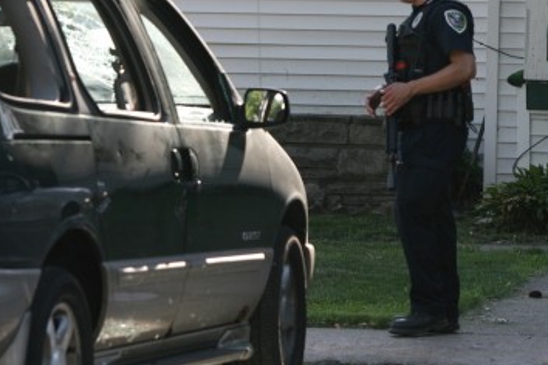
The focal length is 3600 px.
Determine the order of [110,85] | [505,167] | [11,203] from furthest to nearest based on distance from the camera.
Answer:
[505,167], [110,85], [11,203]

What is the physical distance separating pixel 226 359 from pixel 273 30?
56.6 feet

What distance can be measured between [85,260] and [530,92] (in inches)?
639

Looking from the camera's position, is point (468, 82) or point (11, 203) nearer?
point (11, 203)

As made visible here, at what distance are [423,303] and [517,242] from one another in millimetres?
9274

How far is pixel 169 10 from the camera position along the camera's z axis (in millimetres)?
13822

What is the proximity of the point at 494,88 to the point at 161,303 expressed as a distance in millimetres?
17391

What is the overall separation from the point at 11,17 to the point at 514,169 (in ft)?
56.9

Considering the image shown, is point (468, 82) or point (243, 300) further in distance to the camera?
point (468, 82)

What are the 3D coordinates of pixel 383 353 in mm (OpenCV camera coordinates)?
(494, 774, 16313)

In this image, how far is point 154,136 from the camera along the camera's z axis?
12403mm

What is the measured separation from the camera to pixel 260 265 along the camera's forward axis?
14004mm

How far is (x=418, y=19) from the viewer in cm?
1724

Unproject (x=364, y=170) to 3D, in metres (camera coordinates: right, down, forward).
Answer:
(0.77, -0.10, 30.53)

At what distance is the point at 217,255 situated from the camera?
13240 millimetres

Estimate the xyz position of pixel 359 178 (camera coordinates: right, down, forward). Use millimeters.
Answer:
(731, -33, 30647)

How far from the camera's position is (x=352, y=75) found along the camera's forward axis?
3058 centimetres

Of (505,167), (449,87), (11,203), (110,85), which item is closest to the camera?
(11,203)

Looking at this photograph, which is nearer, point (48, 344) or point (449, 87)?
point (48, 344)

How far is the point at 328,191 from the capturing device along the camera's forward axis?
30735 millimetres

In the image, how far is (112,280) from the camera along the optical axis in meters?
11.6

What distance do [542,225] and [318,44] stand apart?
402 centimetres

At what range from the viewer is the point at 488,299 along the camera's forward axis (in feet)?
65.4
